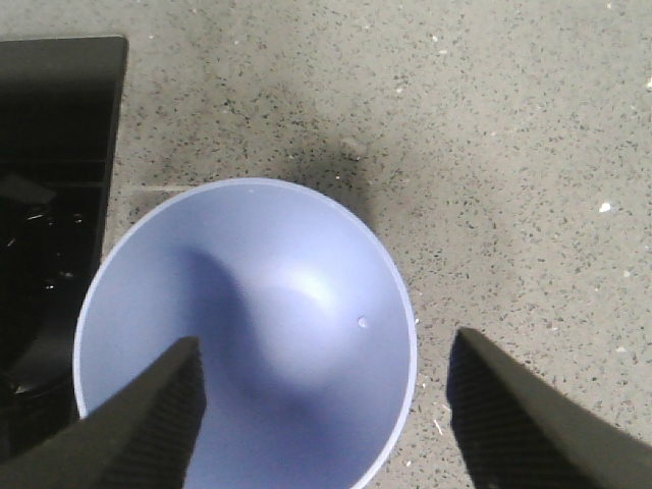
distance from camera to the spot at (x=405, y=179):
296 millimetres
the spot at (x=582, y=268) depth (from camera):
274 millimetres
the spot at (x=566, y=222) camera depth:
280 millimetres
the spot at (x=346, y=428) camera range:
222 millimetres
